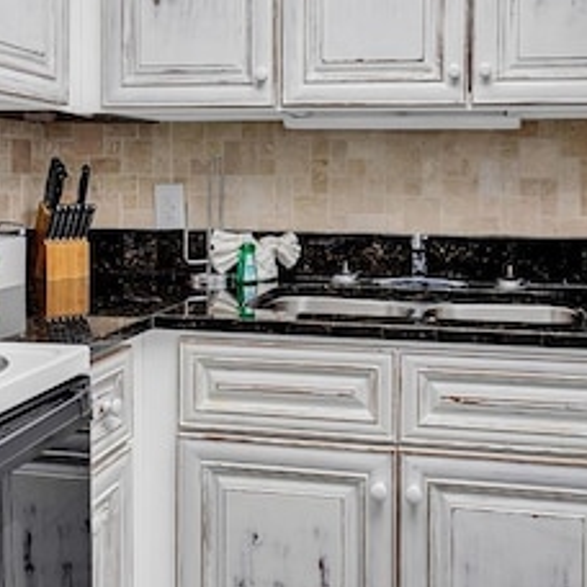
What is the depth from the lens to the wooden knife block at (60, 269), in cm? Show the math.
Edges: (62, 203), (59, 322)
Real span parallel to the image plane ≈ 28.7 cm
Apparent span = √((62 - 59)² + (322 - 203)²) = 119 px
Focal length ≈ 930 px
Depth = focal length × real span / apparent span = 930 × 28.7 / 119 = 224.3 cm
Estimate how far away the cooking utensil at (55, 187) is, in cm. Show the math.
Edges: (60, 158), (50, 211)
Real span parallel to the image plane ≈ 14.1 cm
Apparent span = √((60 - 50)² + (211 - 158)²) = 54 px
Depth = focal length × real span / apparent span = 930 × 14.1 / 54 = 242.8 cm
